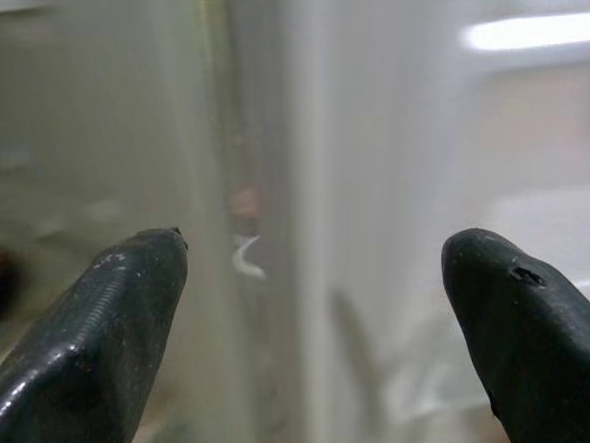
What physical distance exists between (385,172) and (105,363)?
6.43 inches

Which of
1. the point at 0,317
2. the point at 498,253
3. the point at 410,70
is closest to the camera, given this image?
the point at 498,253

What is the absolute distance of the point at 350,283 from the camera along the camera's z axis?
235 mm

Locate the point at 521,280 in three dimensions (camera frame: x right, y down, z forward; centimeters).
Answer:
(4.0, 1.0, 7.2)

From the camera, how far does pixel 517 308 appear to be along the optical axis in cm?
7.1

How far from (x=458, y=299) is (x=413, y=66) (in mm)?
116

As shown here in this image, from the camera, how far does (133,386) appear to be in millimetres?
71

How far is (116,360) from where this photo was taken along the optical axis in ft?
0.211

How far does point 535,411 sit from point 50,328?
0.079 meters

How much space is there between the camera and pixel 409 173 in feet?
0.651

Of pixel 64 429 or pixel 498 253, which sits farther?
pixel 498 253

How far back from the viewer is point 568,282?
2.80 inches

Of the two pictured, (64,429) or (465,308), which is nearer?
(64,429)

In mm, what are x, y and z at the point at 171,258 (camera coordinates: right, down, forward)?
(-27, 8, 89)

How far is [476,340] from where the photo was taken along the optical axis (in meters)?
0.087

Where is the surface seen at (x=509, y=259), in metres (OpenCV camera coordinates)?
(0.041, 0.007, 0.078)

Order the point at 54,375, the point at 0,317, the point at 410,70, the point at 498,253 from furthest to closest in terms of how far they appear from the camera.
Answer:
1. the point at 0,317
2. the point at 410,70
3. the point at 498,253
4. the point at 54,375

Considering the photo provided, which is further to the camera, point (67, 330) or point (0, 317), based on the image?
point (0, 317)

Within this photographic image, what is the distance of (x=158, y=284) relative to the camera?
8.0 centimetres

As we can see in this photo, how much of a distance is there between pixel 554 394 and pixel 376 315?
183 millimetres

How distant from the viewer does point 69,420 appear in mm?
57

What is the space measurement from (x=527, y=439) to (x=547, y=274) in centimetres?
2.9
